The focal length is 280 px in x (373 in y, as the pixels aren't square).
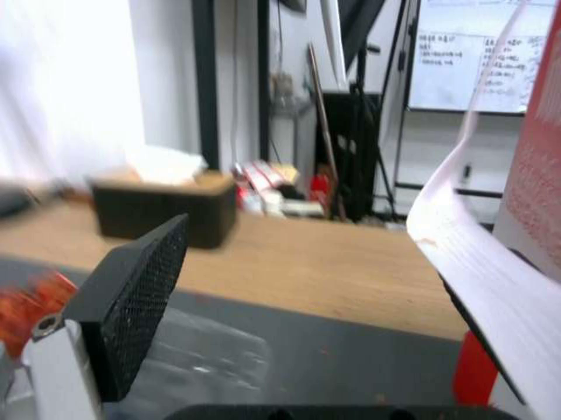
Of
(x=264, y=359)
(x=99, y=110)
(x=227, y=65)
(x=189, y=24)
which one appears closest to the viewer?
(x=264, y=359)

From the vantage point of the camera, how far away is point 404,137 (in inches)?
95.23

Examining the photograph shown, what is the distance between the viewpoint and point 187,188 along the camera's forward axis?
1.429 ft

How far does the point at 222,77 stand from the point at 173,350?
70.7 cm

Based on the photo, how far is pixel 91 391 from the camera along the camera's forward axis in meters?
0.064

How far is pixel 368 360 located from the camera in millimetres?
286

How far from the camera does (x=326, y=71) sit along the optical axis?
235.9 cm

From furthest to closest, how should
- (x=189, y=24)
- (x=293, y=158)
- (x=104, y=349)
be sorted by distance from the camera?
(x=293, y=158)
(x=189, y=24)
(x=104, y=349)

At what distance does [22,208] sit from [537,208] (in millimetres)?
770

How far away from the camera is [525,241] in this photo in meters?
0.170

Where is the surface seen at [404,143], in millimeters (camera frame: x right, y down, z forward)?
(1062, -442, 2435)

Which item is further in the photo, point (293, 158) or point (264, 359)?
point (293, 158)

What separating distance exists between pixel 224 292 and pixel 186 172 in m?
0.172

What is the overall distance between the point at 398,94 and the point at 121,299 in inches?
98.35

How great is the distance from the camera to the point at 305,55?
7.723 ft

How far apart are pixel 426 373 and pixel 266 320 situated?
0.171 m

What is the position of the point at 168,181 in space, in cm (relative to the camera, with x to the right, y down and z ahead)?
(-18.1, -3.6, 45.5)

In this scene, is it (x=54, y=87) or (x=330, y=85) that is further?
(x=330, y=85)

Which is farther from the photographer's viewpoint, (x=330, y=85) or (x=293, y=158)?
(x=330, y=85)

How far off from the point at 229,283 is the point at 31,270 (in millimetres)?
290

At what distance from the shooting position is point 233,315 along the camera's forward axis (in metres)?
0.337

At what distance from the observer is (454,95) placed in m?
2.005

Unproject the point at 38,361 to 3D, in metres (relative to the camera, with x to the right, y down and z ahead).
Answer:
(-0.054, 0.025, 0.063)
